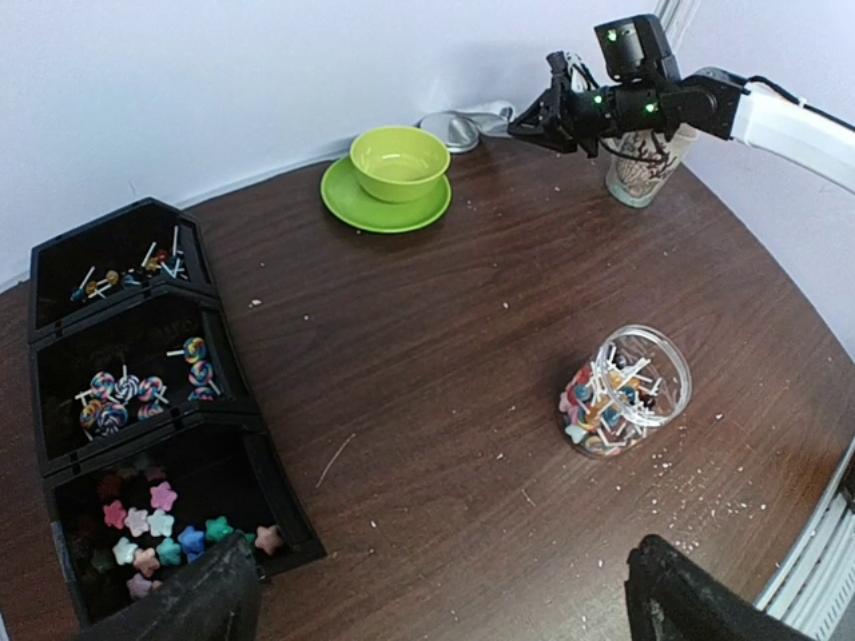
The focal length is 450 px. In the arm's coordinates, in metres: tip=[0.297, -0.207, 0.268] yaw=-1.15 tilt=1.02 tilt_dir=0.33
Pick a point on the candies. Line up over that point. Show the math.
Candies: pixel (158, 525)
Where the gripper would land: (394, 588)
Error right in the image ≈ -0.190 m
Error up in the image ≈ 0.025 m
Image right, in the arm's axes = (cos(yaw), sin(yaw)) = (cos(-1.15), sin(-1.15)) = (0.408, -0.913)
Image up, in the arm's axes = (-sin(yaw), cos(yaw)) = (0.913, 0.408)
Move = error right × image right + error up × image up = -0.190 × (0.408, -0.913) + 0.025 × (0.913, 0.408) = (-0.055, 0.184) m
Target = tip + move = (0.297, -0.207) + (-0.055, 0.184) = (0.242, -0.023) m
Distance to move = √((-0.055)² + 0.184²) = 0.192 m
Already lined up (within 0.02 m)? 0.192 ≥ 0.02, so no
